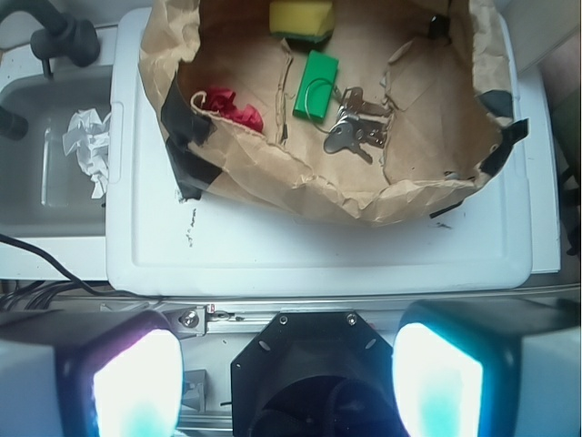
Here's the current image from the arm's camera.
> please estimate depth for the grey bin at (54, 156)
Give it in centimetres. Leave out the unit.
34
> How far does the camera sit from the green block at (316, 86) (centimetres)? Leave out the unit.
28
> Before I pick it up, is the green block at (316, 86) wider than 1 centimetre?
Yes
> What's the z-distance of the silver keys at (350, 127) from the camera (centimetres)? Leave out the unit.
28
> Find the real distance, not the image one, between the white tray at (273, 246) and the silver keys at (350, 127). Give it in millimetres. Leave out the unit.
135
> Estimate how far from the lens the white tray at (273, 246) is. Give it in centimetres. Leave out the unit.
28
